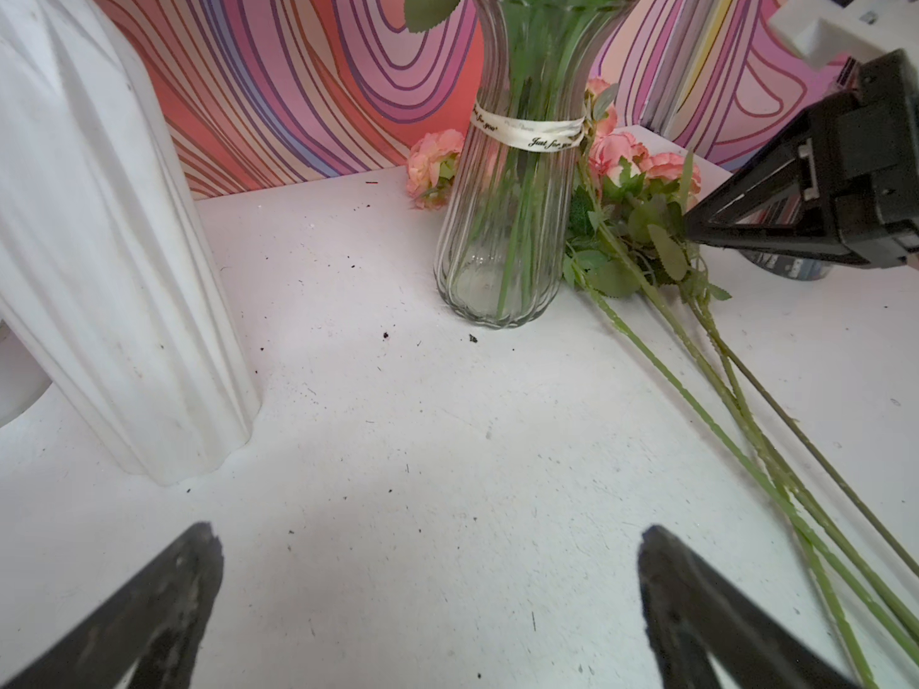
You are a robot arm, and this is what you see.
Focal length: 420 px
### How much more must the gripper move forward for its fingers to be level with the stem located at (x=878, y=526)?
9.9 centimeters

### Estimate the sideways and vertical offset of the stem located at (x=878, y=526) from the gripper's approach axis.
26.0 centimeters right, 12.4 centimeters down

